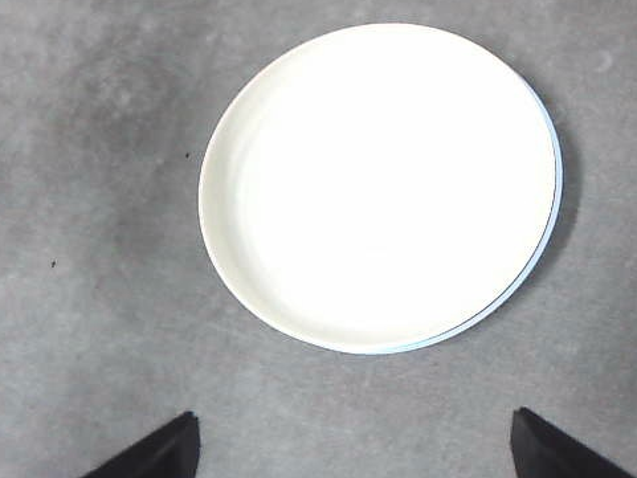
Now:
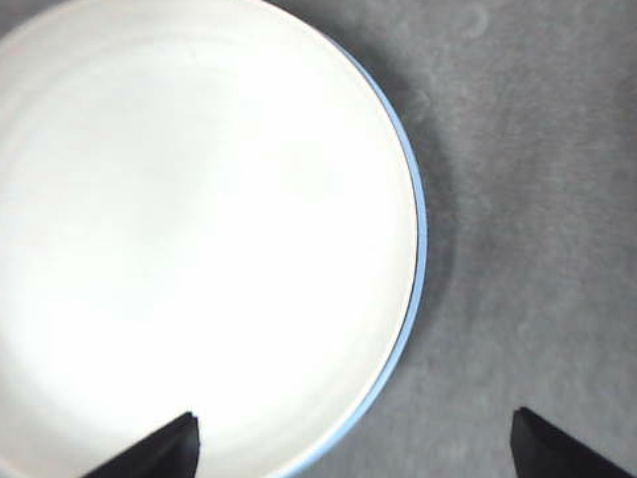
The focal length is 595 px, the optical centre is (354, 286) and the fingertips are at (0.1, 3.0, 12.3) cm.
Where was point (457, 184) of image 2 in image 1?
[583, 166]
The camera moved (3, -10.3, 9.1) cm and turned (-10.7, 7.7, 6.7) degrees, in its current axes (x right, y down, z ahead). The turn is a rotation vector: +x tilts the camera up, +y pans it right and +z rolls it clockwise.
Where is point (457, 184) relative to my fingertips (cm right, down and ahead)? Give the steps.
Match in image 1: (583, 166)
Lens distortion: small
With the camera's turn undone = (583, 166) rotated by (10.7, -7.7, -6.7) degrees = (484, 30)
Parallax in y = 30 - 184 = -154 px
Pixels from centre = 30 - 286 = -256 px
Depth = (focal length * move down - pixels from centre * move ahead) / parallax = (595 * (-10.3) - (-256) * 9.1) / (-154) = (-6128.5 - (-2329.6)) / (-154) = -3798.9 / (-154) = 24.7 cm
Right of the camera = (x - centre x) * depth / focal length = (457 - 354) * 24.7 / 595 = 4.3 cm
Down from the camera = (y - centre y) * depth / focal length = (184 - 286) * 24.7 / 595 = -4.2 cm
From the fingertips = (right, down, depth) - fingertips = (4.3, -4.2, 24.7) - (0.1, 3.0, 12.3) = (4.2, -7.2, 12.4) cm
Between the fingers? no
